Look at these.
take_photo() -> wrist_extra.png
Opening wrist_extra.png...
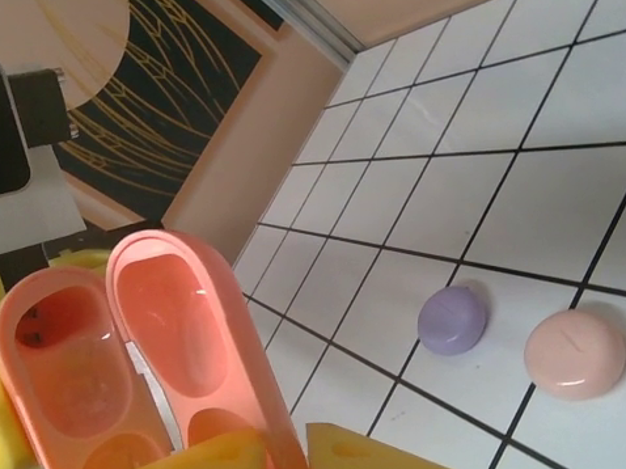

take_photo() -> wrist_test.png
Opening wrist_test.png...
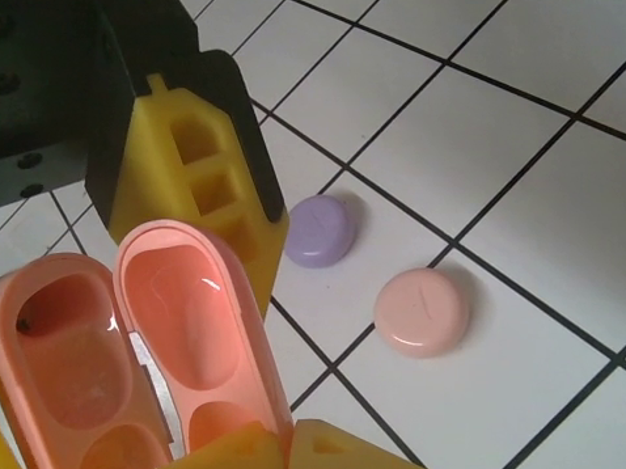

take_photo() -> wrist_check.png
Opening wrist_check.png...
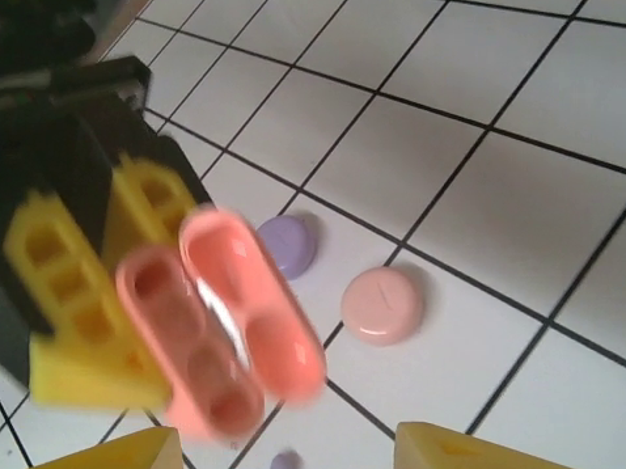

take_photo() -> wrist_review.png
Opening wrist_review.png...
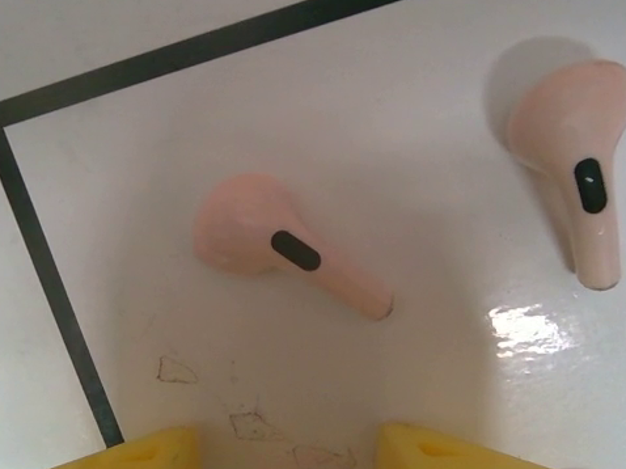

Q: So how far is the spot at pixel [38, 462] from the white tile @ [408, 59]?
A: Estimated: 3.8 in.
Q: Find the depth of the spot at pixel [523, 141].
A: 3.0 in, roughly.
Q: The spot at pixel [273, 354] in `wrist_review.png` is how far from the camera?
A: 3.5 in or so.
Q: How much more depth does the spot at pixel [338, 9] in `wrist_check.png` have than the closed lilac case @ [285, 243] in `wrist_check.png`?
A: I'd say 5.4 in.
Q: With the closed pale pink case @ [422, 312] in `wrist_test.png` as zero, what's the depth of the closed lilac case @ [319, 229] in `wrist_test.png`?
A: Just about 2.2 in.
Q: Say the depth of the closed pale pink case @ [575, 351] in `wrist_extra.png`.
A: 10.7 in from the camera.
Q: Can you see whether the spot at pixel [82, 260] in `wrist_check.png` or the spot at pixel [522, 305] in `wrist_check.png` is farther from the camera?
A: The spot at pixel [522, 305] in `wrist_check.png`, I'd say.
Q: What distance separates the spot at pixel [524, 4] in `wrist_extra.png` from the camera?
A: Its depth is about 20.5 in.
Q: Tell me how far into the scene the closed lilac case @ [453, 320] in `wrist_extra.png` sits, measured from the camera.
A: 13.6 in, roughly.
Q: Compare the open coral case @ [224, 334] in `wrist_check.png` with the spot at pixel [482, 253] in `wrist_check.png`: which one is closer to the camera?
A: The open coral case @ [224, 334] in `wrist_check.png` is closer.
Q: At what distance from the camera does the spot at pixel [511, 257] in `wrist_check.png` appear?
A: Roughly 12.3 in from the viewpoint.
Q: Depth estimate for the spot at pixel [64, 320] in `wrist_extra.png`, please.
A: The depth is 3.7 in.
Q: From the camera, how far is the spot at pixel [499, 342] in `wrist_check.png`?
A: 11.4 in.
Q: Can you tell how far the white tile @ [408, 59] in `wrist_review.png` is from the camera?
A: 3.1 in or so.
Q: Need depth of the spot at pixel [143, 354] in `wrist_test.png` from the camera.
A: 3.7 in or so.
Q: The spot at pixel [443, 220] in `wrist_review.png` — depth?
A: Its depth is about 3.3 in.
